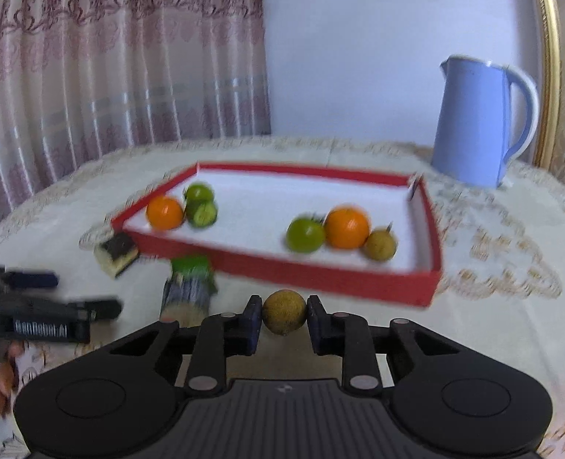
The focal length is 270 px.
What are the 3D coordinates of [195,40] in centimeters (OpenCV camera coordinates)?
(-34.4, -74.9, 86.2)

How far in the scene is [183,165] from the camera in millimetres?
496

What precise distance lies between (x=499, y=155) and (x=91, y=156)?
3.722ft

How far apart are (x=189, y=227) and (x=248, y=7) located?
1.29 m

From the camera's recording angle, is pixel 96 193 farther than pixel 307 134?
No

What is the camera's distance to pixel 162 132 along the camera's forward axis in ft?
3.14

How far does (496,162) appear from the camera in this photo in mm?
353

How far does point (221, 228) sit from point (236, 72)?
3.653 ft

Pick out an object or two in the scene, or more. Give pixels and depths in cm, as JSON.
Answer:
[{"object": "small round brown fruit", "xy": [283, 312], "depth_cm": 11.8}, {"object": "red box", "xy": [323, 280], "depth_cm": 18.9}]

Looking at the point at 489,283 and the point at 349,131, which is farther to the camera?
the point at 349,131

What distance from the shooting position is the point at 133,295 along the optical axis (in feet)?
0.66

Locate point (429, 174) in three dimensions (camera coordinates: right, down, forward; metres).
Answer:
(0.252, -0.096, 0.419)

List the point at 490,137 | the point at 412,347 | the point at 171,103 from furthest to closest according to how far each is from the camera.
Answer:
1. the point at 171,103
2. the point at 490,137
3. the point at 412,347

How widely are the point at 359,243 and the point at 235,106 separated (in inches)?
45.57

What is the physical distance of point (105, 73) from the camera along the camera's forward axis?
69.1cm

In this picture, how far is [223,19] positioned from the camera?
949 millimetres

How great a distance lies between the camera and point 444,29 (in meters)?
0.65

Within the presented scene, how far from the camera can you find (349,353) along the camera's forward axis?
6.9 cm
